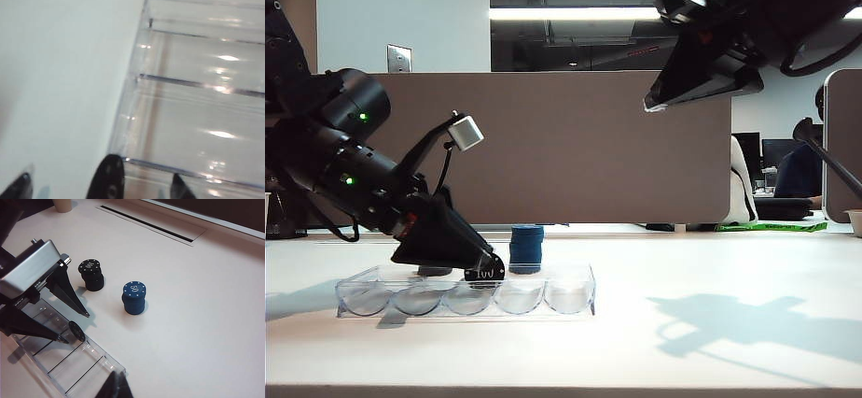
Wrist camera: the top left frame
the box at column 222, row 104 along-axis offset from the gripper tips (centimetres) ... 6
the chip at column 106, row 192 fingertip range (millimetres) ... 11
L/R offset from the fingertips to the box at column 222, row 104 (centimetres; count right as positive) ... 6
